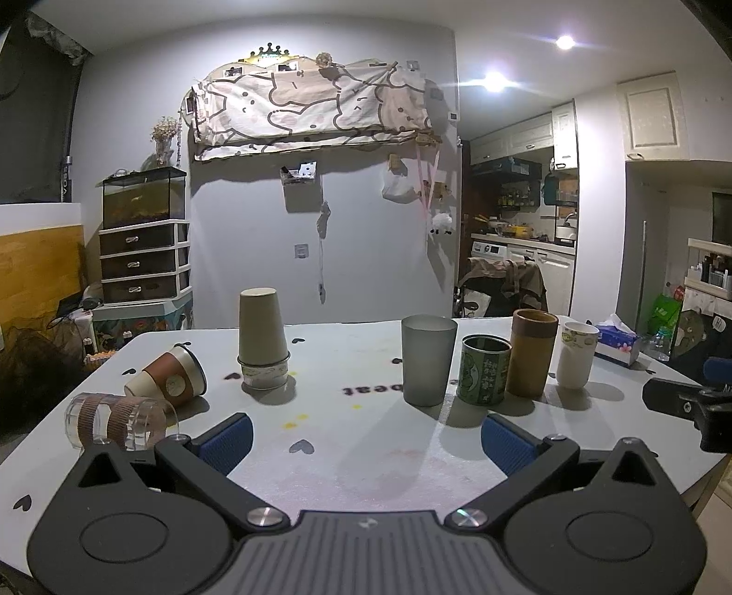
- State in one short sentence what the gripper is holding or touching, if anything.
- The gripper isn't holding or touching anything.
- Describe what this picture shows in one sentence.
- A black gripper with blue pads is open in front of a white table holding assorted cups, some upright, some on their sides and one upside down on another, with a fabric-draped wall fixture and a kitchen in the background.
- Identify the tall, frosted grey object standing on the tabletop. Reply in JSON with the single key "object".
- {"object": "cup"}
- which of the ribbed brown sleeve at 118,419 and the point at 165,207 does the camera see from farther away
Reply in plain English.
- Looks like the point at 165,207.
- Is the plain beige paper cup at 262,329 in excess of 20 centimetres from the lens?
- yes
- Given 20 centimetres, is the brown-and-cream paper coffee cup at 168,377 nearer the camera than that?
- no
